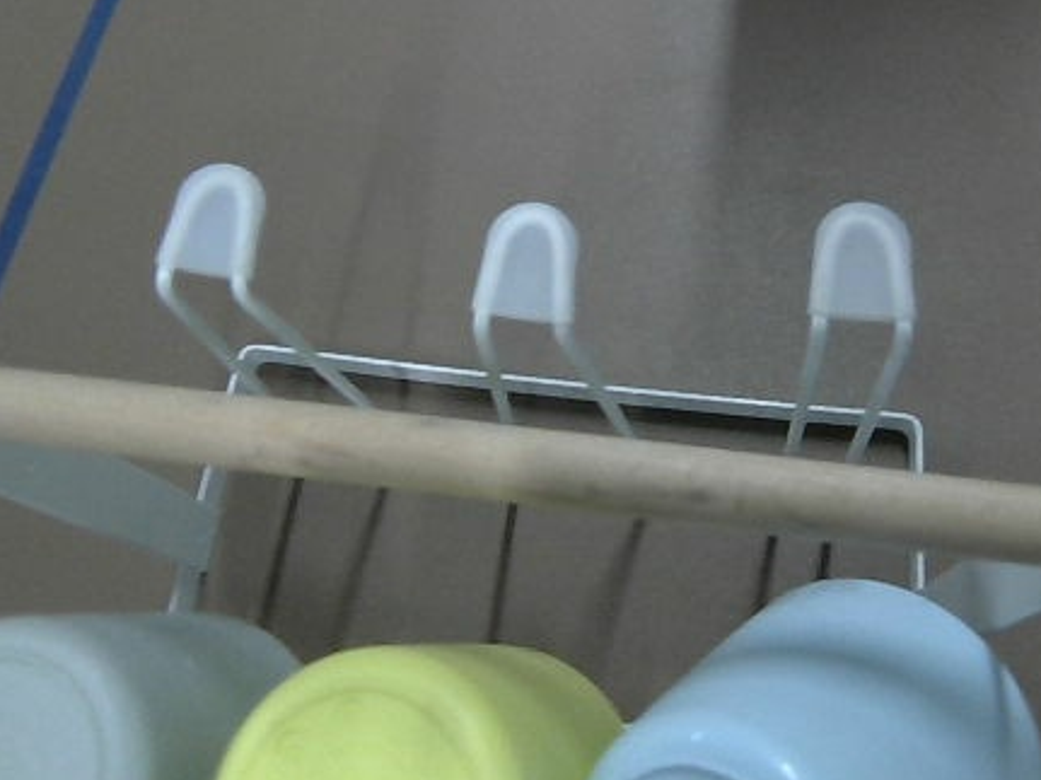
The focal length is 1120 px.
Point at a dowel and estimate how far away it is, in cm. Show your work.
Position in the image: (182, 426)
Edges: (469, 495), (477, 423)
Apparent size = √((477 − 469)² + (495 − 423)²) = 72 px
Real size ≈ 1.3 cm
Distance from the camera = focal length × real size / apparent size = 1120 × 1.3 / 72 = 20.2 cm
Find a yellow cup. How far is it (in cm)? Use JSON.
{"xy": [416, 757], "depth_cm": 18.8}
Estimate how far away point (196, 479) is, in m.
0.371
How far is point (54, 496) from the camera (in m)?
0.272
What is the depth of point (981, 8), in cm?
43.3
